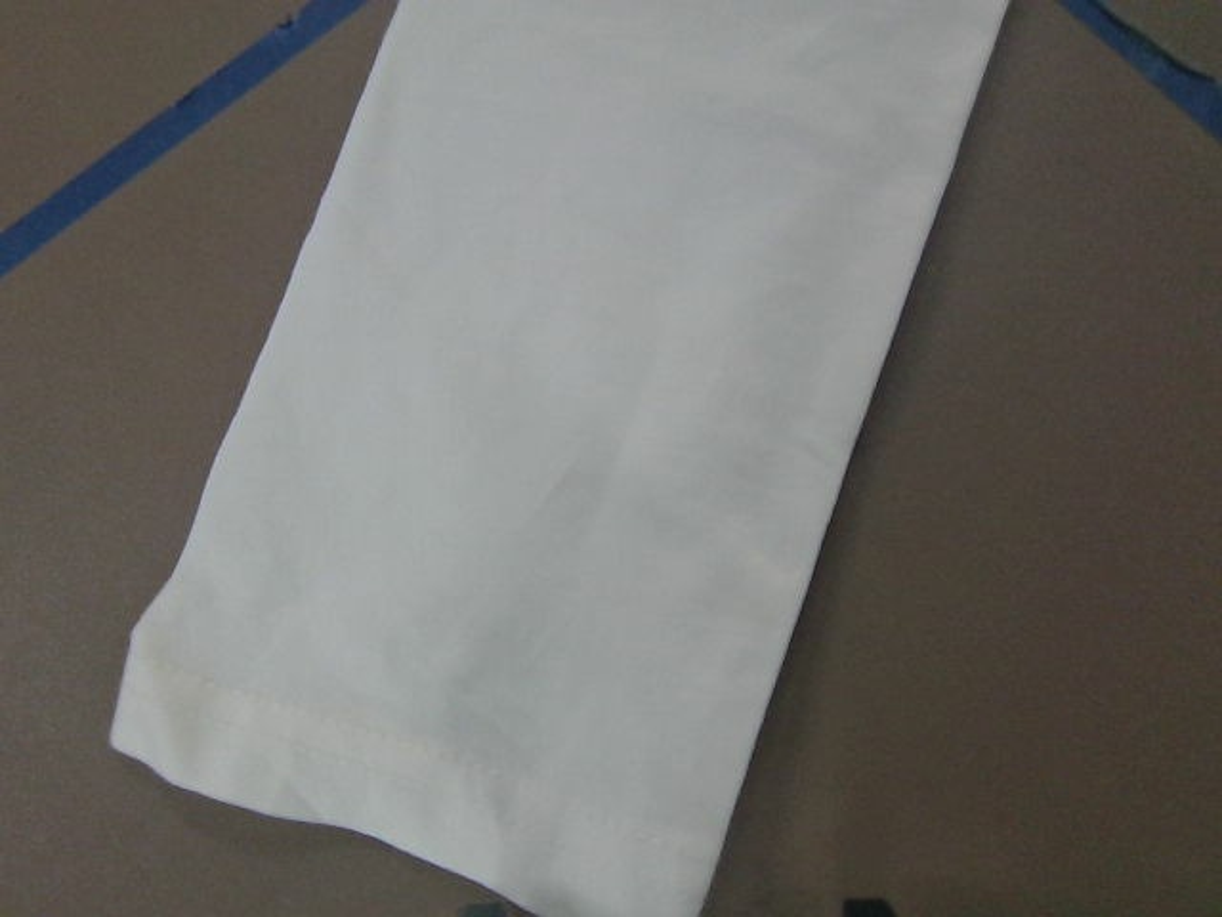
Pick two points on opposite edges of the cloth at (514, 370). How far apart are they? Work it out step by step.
Real size ≈ 12.0 cm
Endpoints: (286, 293), (838, 480)
Size in pixels = √((838 − 286)² + (480 − 293)²) = 583 px
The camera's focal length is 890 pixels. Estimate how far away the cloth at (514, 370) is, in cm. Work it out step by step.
Distance = focal length × real size / size in pixels = 890 × 12.0 / 583 = 18.3 cm
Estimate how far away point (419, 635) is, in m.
0.17
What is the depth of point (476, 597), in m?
0.17
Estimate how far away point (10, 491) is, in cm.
18.5
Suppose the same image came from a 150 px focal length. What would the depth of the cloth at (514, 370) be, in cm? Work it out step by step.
Distance = focal length × real size / size in pixels = 150 × 12.0 / 583 = 3.1 cm
